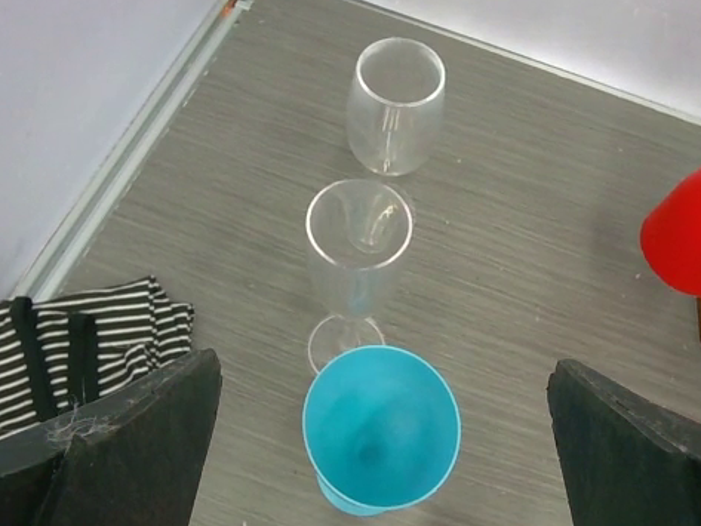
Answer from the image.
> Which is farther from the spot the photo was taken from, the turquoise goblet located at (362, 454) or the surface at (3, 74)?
the surface at (3, 74)
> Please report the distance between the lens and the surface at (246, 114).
0.588 m
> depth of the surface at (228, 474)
0.434 m
